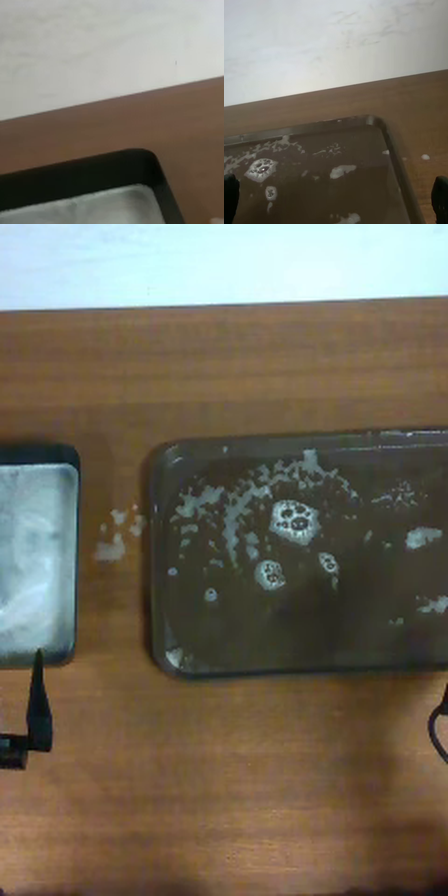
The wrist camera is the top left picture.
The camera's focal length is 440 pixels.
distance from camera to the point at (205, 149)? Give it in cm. About 47.3 centimetres
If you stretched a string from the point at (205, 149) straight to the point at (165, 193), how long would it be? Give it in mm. About 117 millimetres
